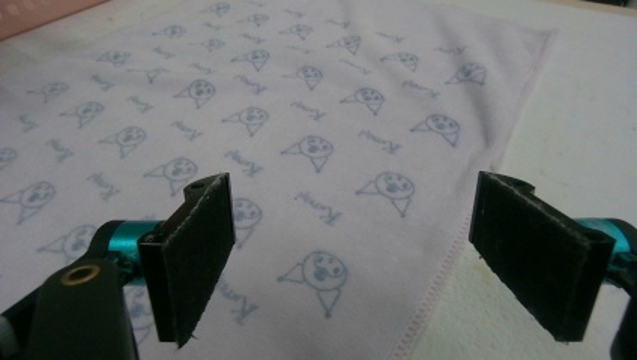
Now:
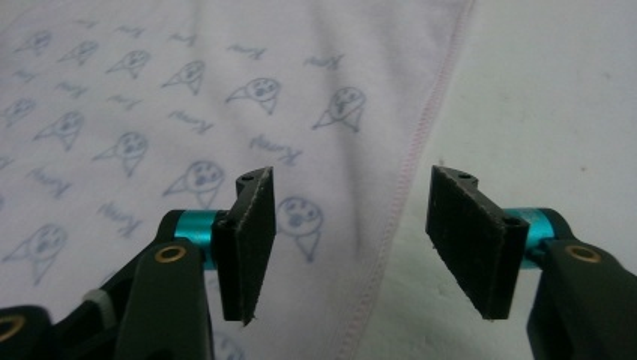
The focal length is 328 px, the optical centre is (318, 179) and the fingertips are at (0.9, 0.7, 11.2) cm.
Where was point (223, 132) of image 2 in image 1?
[380, 76]
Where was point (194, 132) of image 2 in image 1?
[359, 72]
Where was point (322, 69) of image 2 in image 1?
[448, 54]
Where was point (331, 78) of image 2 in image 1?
[456, 59]
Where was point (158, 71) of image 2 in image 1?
[321, 38]
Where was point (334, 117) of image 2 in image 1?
[461, 79]
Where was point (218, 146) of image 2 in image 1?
[378, 82]
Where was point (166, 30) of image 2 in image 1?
[322, 16]
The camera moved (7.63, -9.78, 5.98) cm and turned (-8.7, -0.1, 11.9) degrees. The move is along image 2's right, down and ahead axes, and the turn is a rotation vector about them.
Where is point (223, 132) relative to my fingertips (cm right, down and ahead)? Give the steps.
In image 1: (380, 76)
Lens distortion: small
Without the rotation = (380, 76) rotated by (8.7, 0.1, -11.9) degrees = (355, 7)
Shift in x = 355 - 223 = 132 px
Pixels from centre = 355 - 318 = 37 px
Depth = (focal length * move right - pixels from centre * move ahead) / shift = (328 * 7.63 - 37 * 5.98) / 132 = (2502.64 - 221.26) / 132 = 2281.38 / 132 = 17.3 cm
Right of the camera = (x - centre x) * depth / focal length = (223 - 318) * 17.3 / 328 = -5.0 cm
Down from the camera = (y - centre y) * depth / focal length = (132 - 179) * 17.3 / 328 = -2.5 cm
Offset = (right, down, depth) - fingertips = (-5.0, -2.5, 17.3) - (0.9, 0.7, 11.2) = (-5.9, -3.2, 6.1) cm
Is that point where the fingertips would close? no
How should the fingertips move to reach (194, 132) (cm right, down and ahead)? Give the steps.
In image 1: (359, 72)
Lens distortion: small
Without the rotation = (359, 72) rotated by (8.7, 0.1, -11.9) degrees = (332, 7)
Shift in x = 332 - 194 = 138 px
Pixels from centre = 332 - 318 = 14 px
Depth = (focal length * move right - pixels from centre * move ahead) / shift = (328 * 7.63 - 14 * 5.98) / 138 = (2502.64 - 83.72) / 138 = 2418.92 / 138 = 17.5 cm
Right of the camera = (x - centre x) * depth / focal length = (194 - 318) * 17.5 / 328 = -6.6 cm
Down from the camera = (y - centre y) * depth / focal length = (132 - 179) * 17.5 / 328 = -2.5 cm
Offset = (right, down, depth) - fingertips = (-6.6, -2.5, 17.5) - (0.9, 0.7, 11.2) = (-7.5, -3.2, 6.3) cm
Is that point where the fingertips would close? no
